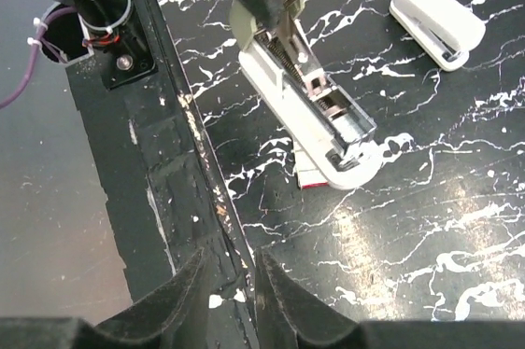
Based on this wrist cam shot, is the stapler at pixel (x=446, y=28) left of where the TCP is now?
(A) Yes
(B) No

(B)

